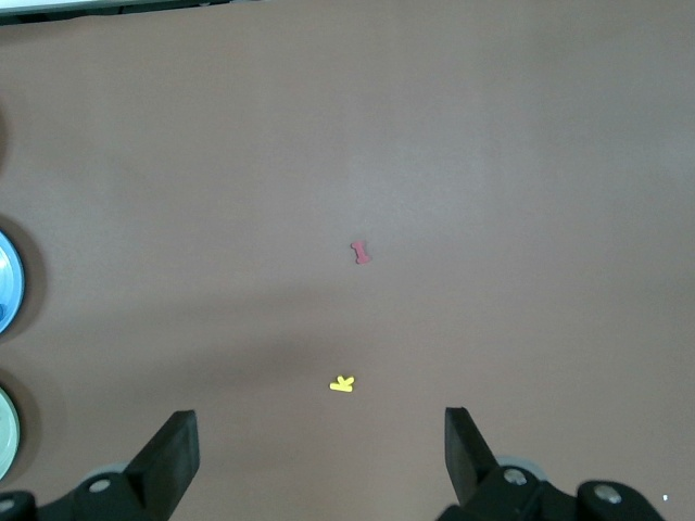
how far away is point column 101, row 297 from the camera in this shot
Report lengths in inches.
About 23.8 inches
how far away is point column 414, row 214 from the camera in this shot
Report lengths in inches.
About 23.9 inches
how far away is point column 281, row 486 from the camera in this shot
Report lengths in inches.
About 24.6 inches
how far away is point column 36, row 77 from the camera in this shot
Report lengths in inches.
About 23.0 inches
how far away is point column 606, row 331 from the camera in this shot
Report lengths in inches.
About 24.6 inches
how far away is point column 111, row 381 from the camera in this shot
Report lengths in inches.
About 24.1 inches
